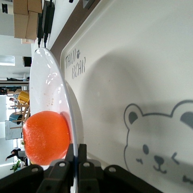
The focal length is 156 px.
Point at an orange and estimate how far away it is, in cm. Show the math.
Location: (46, 136)
Edge pixels: (23, 140), (69, 135)
Size in the image = √((69 − 23)² + (140 − 135)²) = 46 px
Physical size ≈ 5.8 cm
Distance = focal length × physical size ÷ size in the image = 156 × 5.8 ÷ 46 = 19.7 cm
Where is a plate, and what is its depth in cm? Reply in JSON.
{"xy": [52, 88], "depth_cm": 24.3}
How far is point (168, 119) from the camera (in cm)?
13.9
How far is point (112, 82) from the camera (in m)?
0.218
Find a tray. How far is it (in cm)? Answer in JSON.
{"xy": [152, 80], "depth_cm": 15.4}
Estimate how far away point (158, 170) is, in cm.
15.0
